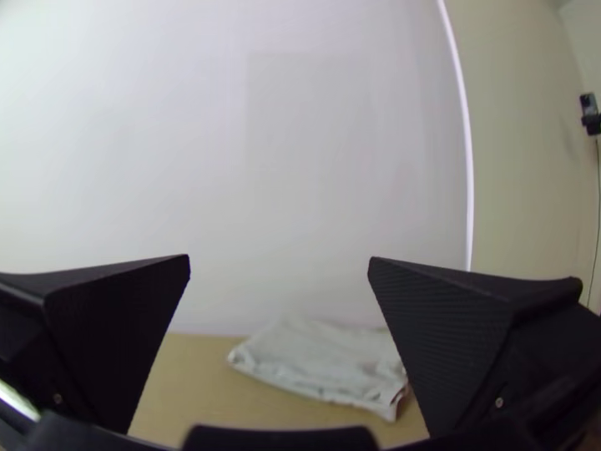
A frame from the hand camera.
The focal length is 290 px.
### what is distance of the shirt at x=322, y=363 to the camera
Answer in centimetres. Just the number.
47.4

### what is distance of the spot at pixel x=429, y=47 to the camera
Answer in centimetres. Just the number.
56.6

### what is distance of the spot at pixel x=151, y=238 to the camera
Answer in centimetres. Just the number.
57.7

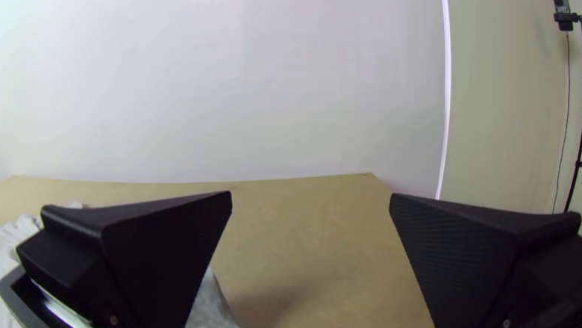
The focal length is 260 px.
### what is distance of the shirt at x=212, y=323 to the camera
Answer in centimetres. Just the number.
17.1

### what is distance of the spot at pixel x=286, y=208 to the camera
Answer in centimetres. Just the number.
44.5

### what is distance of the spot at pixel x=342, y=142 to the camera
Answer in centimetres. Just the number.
61.0

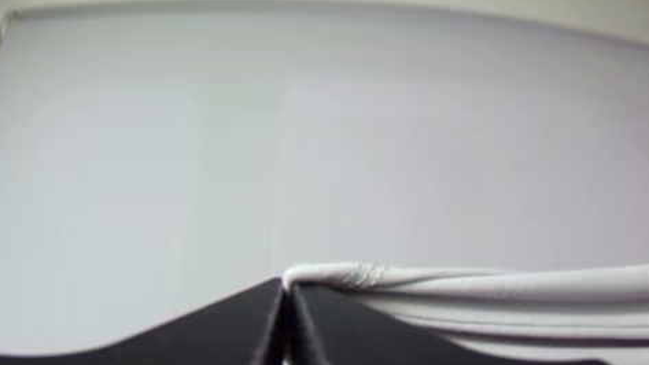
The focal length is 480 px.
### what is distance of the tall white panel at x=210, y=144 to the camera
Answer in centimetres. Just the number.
63.7

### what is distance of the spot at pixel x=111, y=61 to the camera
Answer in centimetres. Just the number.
66.7

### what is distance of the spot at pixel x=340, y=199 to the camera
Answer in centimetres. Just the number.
62.8

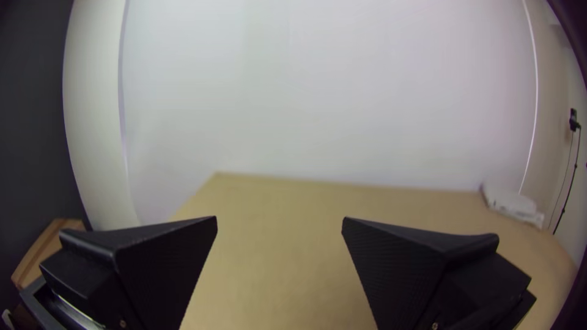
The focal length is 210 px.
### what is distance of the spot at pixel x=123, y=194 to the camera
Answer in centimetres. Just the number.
70.4

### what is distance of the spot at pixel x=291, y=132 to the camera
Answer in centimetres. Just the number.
56.6

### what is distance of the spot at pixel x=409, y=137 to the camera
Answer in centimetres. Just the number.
53.6

